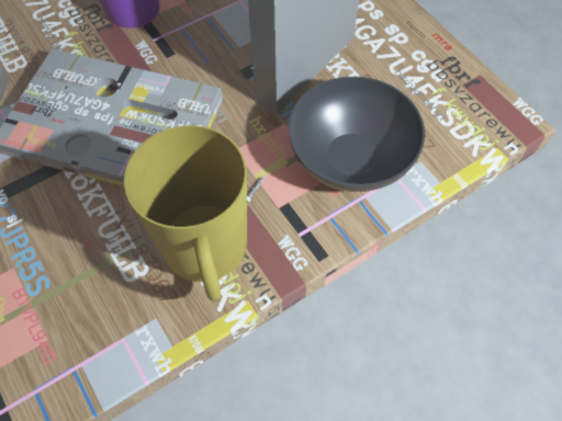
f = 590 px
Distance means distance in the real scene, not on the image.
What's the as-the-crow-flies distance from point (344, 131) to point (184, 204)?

Approximately 15.4 centimetres

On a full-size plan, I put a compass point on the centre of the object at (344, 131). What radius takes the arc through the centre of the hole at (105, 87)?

Approximately 22.7 centimetres

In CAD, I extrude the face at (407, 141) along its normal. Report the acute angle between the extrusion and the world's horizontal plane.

Approximately 41°

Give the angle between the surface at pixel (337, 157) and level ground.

Approximately 0°

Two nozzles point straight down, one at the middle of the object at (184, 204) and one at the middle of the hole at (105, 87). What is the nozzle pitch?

Approximately 17.6 centimetres

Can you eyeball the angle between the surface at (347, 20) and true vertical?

Approximately 0°

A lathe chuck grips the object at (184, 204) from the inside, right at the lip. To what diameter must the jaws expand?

Approximately 7.7 centimetres

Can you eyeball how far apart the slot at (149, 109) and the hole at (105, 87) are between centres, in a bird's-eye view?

Approximately 4.9 centimetres

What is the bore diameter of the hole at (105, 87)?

Approximately 2.2 centimetres

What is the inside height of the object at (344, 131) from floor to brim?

Approximately 3.7 centimetres

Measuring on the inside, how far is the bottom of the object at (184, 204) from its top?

Approximately 10.0 centimetres

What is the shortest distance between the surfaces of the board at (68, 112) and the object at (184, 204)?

Approximately 1.2 centimetres

